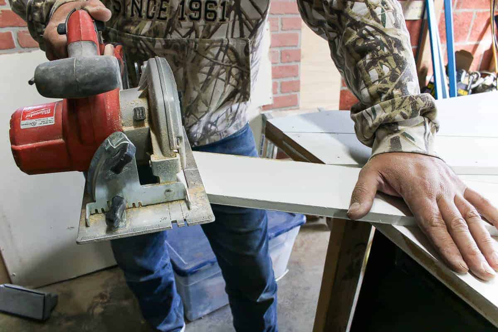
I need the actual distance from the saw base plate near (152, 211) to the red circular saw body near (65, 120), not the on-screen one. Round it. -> About 16 centimetres
